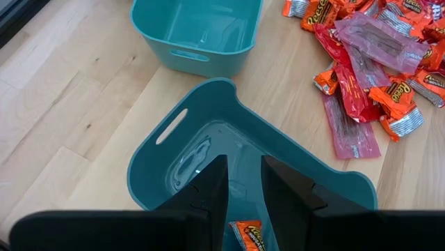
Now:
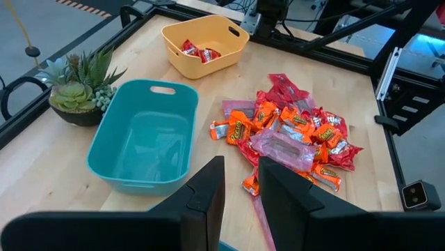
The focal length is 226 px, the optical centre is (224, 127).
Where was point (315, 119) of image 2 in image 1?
[435, 8]
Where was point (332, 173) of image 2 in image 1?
[441, 83]
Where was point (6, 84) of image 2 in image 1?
out of view
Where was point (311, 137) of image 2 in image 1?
[424, 31]
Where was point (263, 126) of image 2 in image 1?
[355, 10]
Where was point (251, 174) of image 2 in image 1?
[328, 69]
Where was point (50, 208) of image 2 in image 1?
[97, 75]
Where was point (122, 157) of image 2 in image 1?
[172, 30]
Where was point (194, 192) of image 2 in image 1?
on the gripper
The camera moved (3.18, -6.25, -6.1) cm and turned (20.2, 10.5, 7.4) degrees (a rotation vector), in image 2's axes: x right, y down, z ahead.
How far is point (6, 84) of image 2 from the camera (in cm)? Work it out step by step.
In image 1: out of view, so can't triangulate
Estimated depth ≈ 158.5 cm
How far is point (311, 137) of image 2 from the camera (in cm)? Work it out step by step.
In image 1: (424, 31)
Lens distortion: small
With the camera's turn undone = (424, 31) rotated by (-20.2, -10.5, -7.4) degrees = (341, 104)
Disparity in y = 104 − 137 = -33 px
Pixels from centre = 104 − 127 = -23 px
Depth = (focal length × move down − pixels from centre × move ahead) / disparity = (226 × (-6.25) − (-23) × (-6.1)) / (-33) = (-1412.5 − 140.3) / (-33) = -1552.8 / (-33) = 47.1 cm
